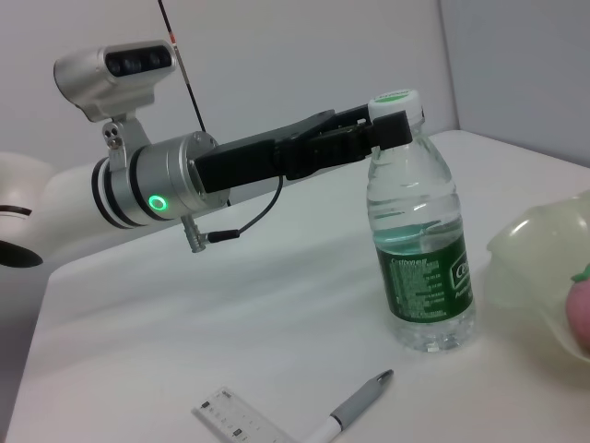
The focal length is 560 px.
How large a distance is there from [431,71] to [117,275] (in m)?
0.510

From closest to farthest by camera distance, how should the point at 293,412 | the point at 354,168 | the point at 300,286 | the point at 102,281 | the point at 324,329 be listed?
the point at 293,412, the point at 324,329, the point at 300,286, the point at 102,281, the point at 354,168

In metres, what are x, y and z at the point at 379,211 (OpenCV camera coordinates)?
(0.051, -0.007, 0.363)

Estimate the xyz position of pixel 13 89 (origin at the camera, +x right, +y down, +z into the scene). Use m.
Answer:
(-0.344, -0.159, 0.674)

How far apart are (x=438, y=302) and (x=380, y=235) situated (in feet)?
0.191

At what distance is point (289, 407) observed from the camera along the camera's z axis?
38.0 centimetres

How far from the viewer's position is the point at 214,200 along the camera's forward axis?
40.2cm

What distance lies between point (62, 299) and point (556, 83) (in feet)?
1.949

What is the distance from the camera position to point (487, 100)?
0.743 meters

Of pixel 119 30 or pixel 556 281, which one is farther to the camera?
pixel 119 30

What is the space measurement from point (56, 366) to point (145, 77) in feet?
0.924

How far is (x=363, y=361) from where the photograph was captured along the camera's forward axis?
0.404m

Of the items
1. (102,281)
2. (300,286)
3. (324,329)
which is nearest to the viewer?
(324,329)

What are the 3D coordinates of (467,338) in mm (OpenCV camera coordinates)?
(117, 81, 394)

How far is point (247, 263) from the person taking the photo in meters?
0.595

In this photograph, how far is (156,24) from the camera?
698mm

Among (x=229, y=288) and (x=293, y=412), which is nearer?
(x=293, y=412)

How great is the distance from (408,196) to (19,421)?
1.141 feet

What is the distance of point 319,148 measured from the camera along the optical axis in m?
0.347

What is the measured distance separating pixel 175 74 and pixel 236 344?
41.6cm

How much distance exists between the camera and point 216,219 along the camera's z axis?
2.429 ft

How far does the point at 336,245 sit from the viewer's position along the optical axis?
22.90 inches

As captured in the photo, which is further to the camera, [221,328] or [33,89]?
[33,89]
